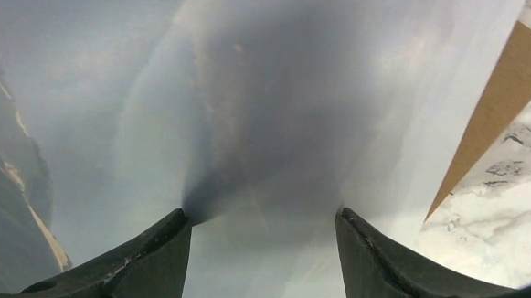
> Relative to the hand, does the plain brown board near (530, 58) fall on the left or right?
It's right for the plain brown board near (530, 58).
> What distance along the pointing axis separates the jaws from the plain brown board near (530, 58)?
Roughly 0.027 m.
